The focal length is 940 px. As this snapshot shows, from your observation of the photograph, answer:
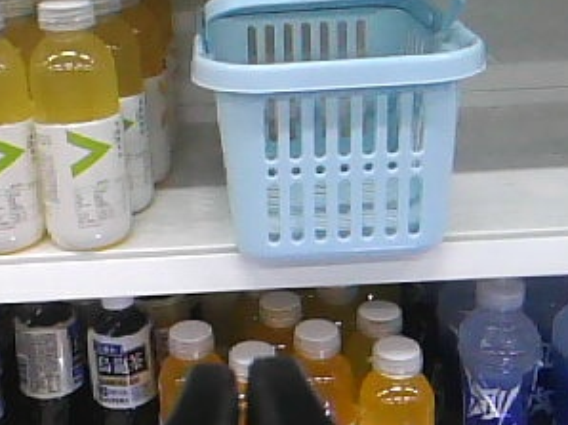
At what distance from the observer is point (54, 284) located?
2.293 feet

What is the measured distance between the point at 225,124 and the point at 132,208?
16.3 centimetres

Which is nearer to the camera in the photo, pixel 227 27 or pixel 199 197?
pixel 227 27

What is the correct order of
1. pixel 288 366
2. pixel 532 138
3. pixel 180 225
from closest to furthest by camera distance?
pixel 288 366
pixel 180 225
pixel 532 138

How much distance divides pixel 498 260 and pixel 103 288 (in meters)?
0.296

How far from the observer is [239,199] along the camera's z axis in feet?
2.154

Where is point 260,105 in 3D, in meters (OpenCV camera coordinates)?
(-0.016, -0.070, 0.615)

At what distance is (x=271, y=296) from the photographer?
2.868 feet

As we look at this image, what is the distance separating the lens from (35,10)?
730 millimetres

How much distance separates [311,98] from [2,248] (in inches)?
10.42

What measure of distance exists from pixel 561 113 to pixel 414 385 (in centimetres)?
36.4

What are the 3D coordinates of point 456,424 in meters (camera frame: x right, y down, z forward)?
(0.163, 0.201, 0.909)

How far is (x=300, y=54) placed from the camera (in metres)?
0.827

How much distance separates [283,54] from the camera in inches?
32.50

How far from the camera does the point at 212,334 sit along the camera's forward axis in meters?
0.829

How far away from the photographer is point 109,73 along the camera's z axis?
67.8 cm

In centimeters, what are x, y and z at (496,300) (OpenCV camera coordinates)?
(18.1, 7.5, 82.1)

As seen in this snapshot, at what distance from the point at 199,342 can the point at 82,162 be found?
21.7cm

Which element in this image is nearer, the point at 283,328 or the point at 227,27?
the point at 227,27

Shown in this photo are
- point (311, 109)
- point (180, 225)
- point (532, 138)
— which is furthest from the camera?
point (532, 138)

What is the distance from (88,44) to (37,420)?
40.5cm

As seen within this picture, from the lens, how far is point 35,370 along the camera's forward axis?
0.875 meters

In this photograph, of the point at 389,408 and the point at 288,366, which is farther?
the point at 389,408
